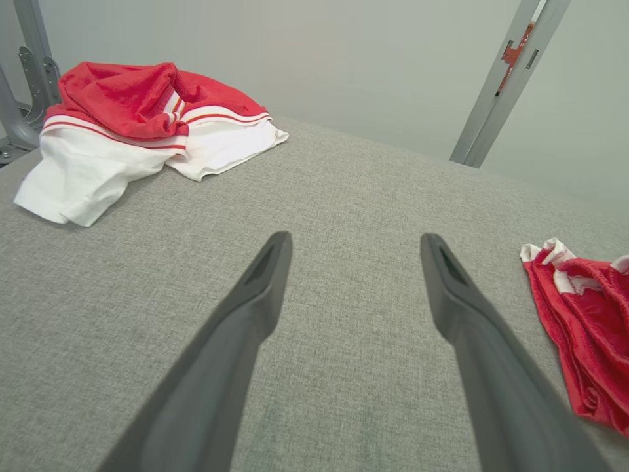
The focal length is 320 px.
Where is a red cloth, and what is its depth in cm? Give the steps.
Pixel: (135, 100)
Endpoints: (62, 100), (256, 103)
Size in pixels = √((256 − 62)² + (103 − 100)²) = 194 px
True size ≈ 19.3 cm
Distance from the camera = focal length × true size / size in pixels = 320 × 19.3 / 194 = 31.8 cm
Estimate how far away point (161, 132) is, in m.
0.26
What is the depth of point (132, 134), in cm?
26.3
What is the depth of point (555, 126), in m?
0.66
